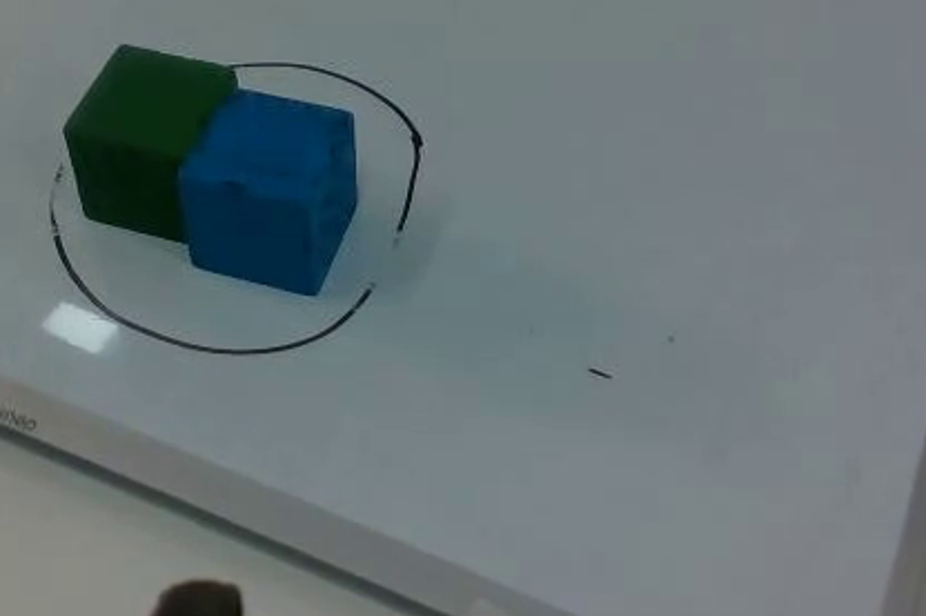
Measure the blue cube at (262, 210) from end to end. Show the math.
Real size: about 6.7 cm
Edge pixels: (245, 280), (290, 101)
Size in the image = sqrt((290 - 245)^2 + (280 - 101)^2) = 185 px
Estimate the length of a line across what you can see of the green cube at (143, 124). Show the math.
Real size: about 6.7 cm
Edge pixels: (110, 222), (168, 54)
Size in the image = sqrt((168 - 110)^2 + (222 - 54)^2) = 178 px
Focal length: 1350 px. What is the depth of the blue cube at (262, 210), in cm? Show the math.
Distance from the camera = focal length * real size / size in the image = 1350 * 6.7 / 185 = 48.9 cm
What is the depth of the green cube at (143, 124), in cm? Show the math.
Distance from the camera = focal length * real size / size in the image = 1350 * 6.7 / 178 = 50.8 cm
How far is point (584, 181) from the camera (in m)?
0.530
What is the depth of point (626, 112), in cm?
55.5
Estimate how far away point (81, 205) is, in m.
0.535
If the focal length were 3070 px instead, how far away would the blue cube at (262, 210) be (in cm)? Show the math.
Distance from the camera = focal length * real size / size in the image = 3070 * 6.7 / 185 = 111.2 cm
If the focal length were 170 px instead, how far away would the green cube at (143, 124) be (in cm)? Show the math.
Distance from the camera = focal length * real size / size in the image = 170 * 6.7 / 178 = 6.4 cm
